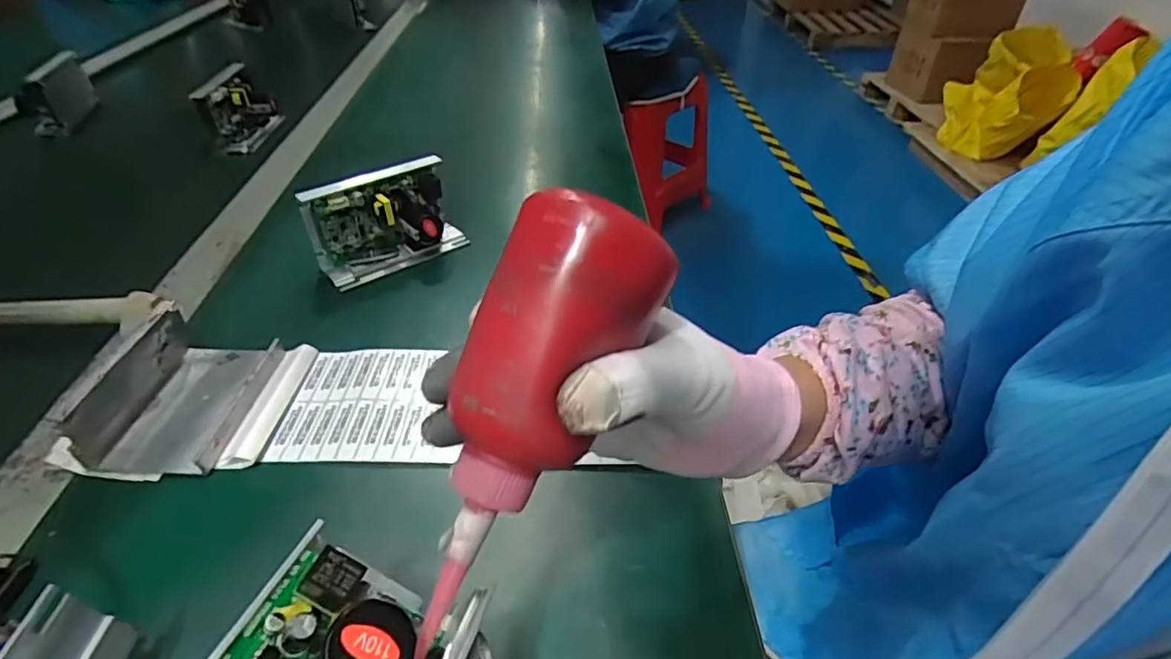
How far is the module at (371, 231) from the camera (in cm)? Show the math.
Endpoints: (299, 211), (442, 164)
Real size ~ 13.6 cm
Size in pixels = sqrt((442 - 299)**2 + (211 - 164)**2) = 151 px
Focal length ~ 580 px
Distance = focal length * real size / size in pixels = 580 * 13.6 / 151 = 52.2 cm
